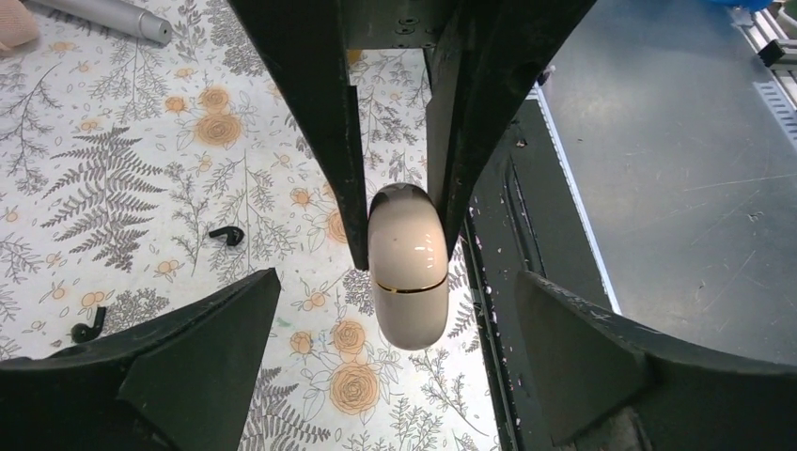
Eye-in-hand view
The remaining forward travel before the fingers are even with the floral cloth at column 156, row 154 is 23 cm.
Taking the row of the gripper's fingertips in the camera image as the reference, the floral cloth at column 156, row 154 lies above it.
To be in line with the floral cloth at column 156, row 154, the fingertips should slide 24 cm to the left.
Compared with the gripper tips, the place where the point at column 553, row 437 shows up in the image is lower.
